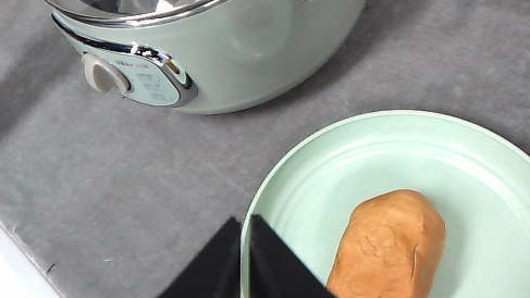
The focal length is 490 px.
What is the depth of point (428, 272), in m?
0.271
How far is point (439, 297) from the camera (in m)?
0.297
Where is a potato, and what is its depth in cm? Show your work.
Position in the image: (387, 260)
Endpoints: (340, 242), (434, 276)
Size in the image = √((434 - 340)² + (276 - 242)²) = 100 px
Physical size ≈ 5.5 cm
Distance from the camera = focal length × physical size / size in the image = 490 × 5.5 / 100 = 26.9 cm
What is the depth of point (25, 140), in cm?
46.8
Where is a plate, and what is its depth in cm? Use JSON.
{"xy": [528, 182], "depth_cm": 29.6}
